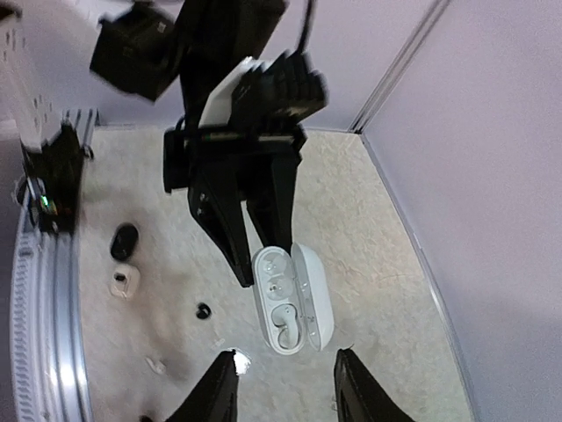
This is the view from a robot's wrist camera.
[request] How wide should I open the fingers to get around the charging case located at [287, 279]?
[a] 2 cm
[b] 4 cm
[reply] b
